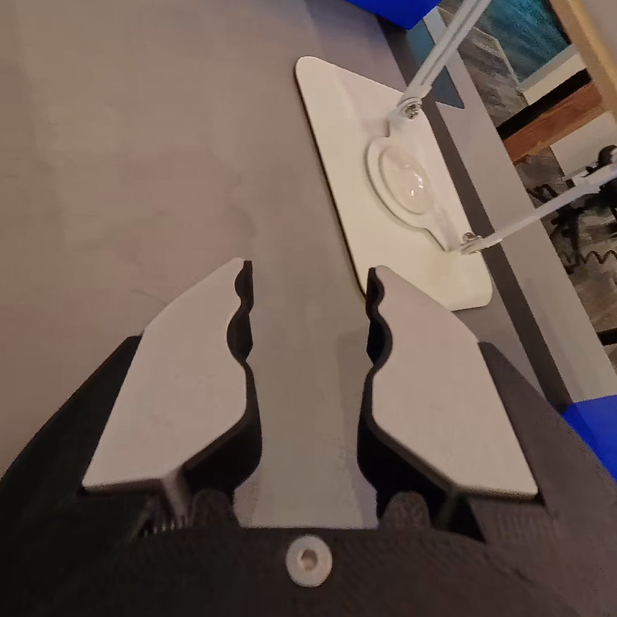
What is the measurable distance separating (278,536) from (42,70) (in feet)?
0.752

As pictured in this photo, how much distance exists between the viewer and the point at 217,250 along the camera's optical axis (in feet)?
0.674

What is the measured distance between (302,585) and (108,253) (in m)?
0.163

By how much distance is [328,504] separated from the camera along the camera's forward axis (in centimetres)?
19.6

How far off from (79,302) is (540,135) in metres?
2.840

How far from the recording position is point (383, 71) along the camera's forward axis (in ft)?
1.240

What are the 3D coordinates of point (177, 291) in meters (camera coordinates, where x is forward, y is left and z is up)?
(0.186, 0.063, 0.009)

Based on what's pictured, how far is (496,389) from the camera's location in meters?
0.081

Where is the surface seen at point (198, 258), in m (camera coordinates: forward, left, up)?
(0.197, 0.057, 0.026)

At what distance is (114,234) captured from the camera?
17.6 cm

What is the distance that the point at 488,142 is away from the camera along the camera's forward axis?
0.478m

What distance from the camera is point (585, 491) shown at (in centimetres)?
6.4

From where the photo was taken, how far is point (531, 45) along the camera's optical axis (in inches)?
171.55

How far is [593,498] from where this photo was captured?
0.063m

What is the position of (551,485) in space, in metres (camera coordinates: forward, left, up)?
(0.065, -0.040, -0.029)

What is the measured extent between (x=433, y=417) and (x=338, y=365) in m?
0.153

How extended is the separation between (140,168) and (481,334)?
0.283 metres
